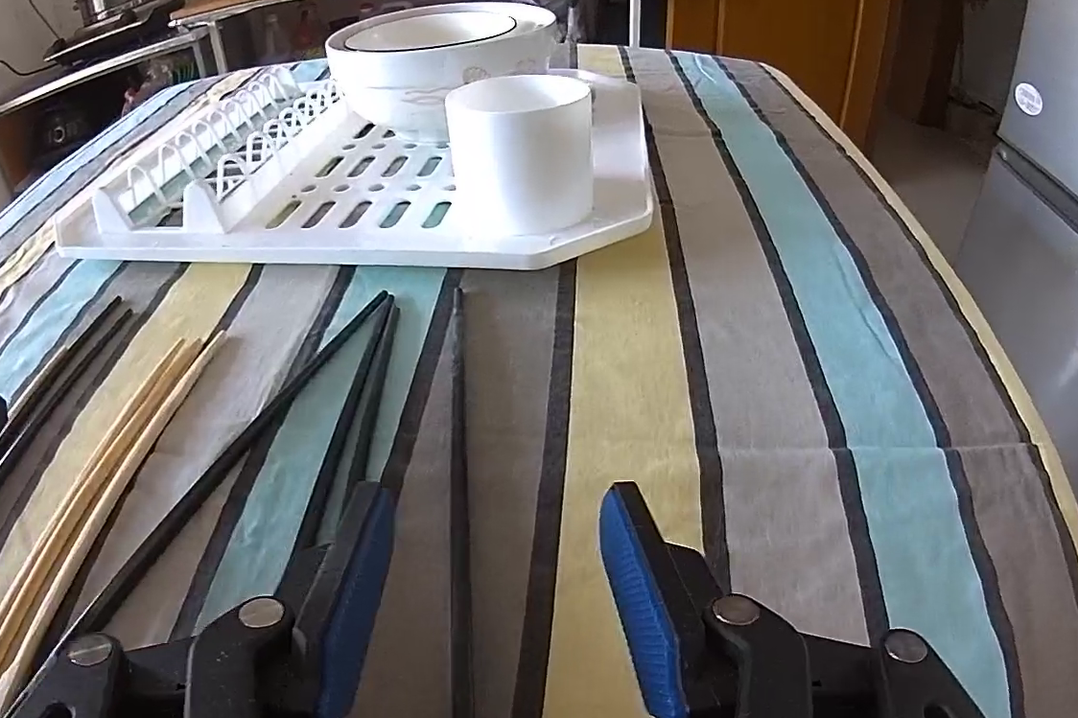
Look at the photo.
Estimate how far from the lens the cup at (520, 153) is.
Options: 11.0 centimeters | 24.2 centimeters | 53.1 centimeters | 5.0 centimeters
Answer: 24.2 centimeters
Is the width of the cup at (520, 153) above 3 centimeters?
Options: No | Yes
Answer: Yes
